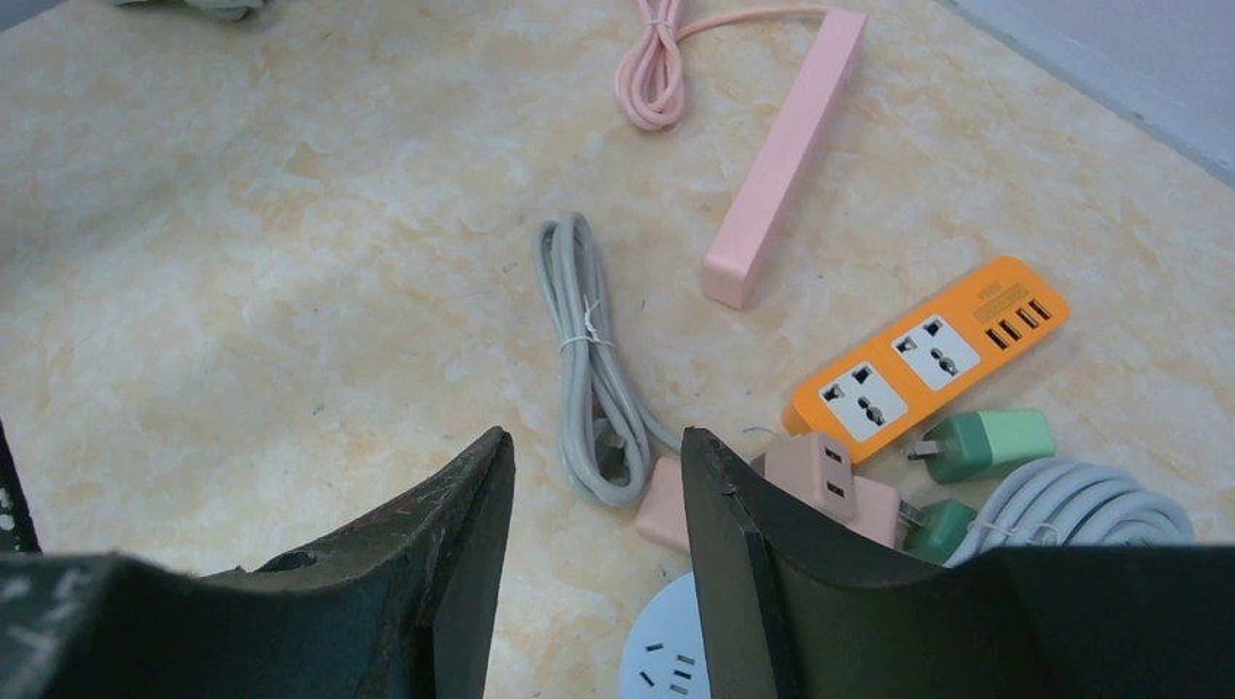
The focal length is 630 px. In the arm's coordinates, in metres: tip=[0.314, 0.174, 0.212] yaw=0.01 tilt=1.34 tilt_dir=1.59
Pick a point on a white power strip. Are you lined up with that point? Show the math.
White power strip: pixel (661, 656)
Spot straight below the gripper: (627, 568)
Offset right in the picture ≈ 0.016 m
Offset up in the picture ≈ -0.042 m
Picture right, in the arm's axes = (cos(yaw), sin(yaw)) = (cos(0.01), sin(0.01)) = (1.000, 0.010)
Picture up, in the arm's axes = (-sin(yaw), cos(yaw)) = (-0.010, 1.000)
Move = offset right × picture right + offset up × picture up = 0.016 × (1.000, 0.010) + (-0.042) × (-0.010, 1.000) = (0.016, -0.042) m
Goal = tip + move = (0.314, 0.174) + (0.016, -0.042) = (0.330, 0.132) m
Distance to move = √(0.016² + (-0.042)²) = 0.045 m
Lined up (within 0.02 m)? 0.045 ≥ 0.02, so no
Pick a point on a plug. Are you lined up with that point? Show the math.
Plug: pixel (979, 444)
Spot straight below the gripper: (627, 568)
Offset right in the picture ≈ 0.168 m
Offset up in the picture ≈ 0.047 m
Picture right, in the arm's axes = (cos(yaw), sin(yaw)) = (cos(0.01), sin(0.01)) = (1.000, 0.010)
Picture up, in the arm's axes = (-sin(yaw), cos(yaw)) = (-0.010, 1.000)
Move = offset right × picture right + offset up × picture up = 0.168 × (1.000, 0.010) + 0.047 × (-0.010, 1.000) = (0.168, 0.049) m
Goal = tip + move = (0.314, 0.174) + (0.168, 0.049) = (0.482, 0.223) m
Distance to move = √(0.168² + 0.049²) = 0.175 m
Lined up (within 0.02 m)? 0.175 ≥ 0.02, so no
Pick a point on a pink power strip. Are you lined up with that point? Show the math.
Pink power strip: pixel (765, 195)
Spot straight below the gripper: (627, 568)
Offset right in the picture ≈ 0.083 m
Offset up in the picture ≈ 0.197 m
Picture right, in the arm's axes = (cos(yaw), sin(yaw)) = (cos(0.01), sin(0.01)) = (1.000, 0.010)
Picture up, in the arm's axes = (-sin(yaw), cos(yaw)) = (-0.010, 1.000)
Move = offset right × picture right + offset up × picture up = 0.083 × (1.000, 0.010) + 0.197 × (-0.010, 1.000) = (0.081, 0.198) m
Goal = tip + move = (0.314, 0.174) + (0.081, 0.198) = (0.395, 0.372) m
Distance to move = √(0.081² + 0.198²) = 0.214 m
Lined up (within 0.02 m)? 0.214 ≥ 0.02, so no
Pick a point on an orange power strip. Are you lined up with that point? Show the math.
Orange power strip: pixel (881, 389)
Spot straight below the gripper: (627, 568)
Offset right in the picture ≈ 0.132 m
Offset up in the picture ≈ 0.081 m
Picture right, in the arm's axes = (cos(yaw), sin(yaw)) = (cos(0.01), sin(0.01)) = (1.000, 0.010)
Picture up, in the arm's axes = (-sin(yaw), cos(yaw)) = (-0.010, 1.000)
Move = offset right × picture right + offset up × picture up = 0.132 × (1.000, 0.010) + 0.081 × (-0.010, 1.000) = (0.131, 0.082) m
Goal = tip + move = (0.314, 0.174) + (0.131, 0.082) = (0.445, 0.256) m
Distance to move = √(0.131² + 0.082²) = 0.155 m
Lined up (within 0.02 m)? 0.155 ≥ 0.02, so no
